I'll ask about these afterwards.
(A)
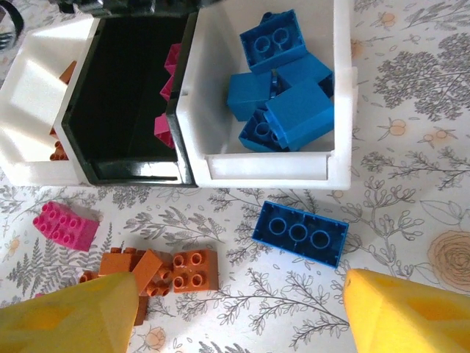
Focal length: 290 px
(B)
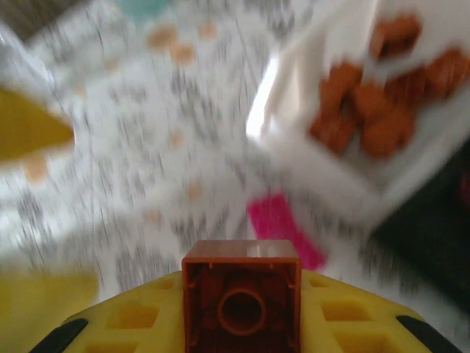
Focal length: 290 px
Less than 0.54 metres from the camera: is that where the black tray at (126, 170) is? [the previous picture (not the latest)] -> Yes.
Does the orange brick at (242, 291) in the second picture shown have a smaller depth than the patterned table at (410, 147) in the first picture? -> Yes.
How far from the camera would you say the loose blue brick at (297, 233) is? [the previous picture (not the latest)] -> 0.209 metres.
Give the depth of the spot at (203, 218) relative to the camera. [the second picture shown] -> 0.249 metres.
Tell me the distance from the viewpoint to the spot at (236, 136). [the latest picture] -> 0.269 metres.
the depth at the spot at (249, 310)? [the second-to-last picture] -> 0.220 metres.
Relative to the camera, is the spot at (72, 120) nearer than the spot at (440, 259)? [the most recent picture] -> No.
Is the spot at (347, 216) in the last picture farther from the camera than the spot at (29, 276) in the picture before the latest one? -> No.
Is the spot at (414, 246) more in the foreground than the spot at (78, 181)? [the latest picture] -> Yes.
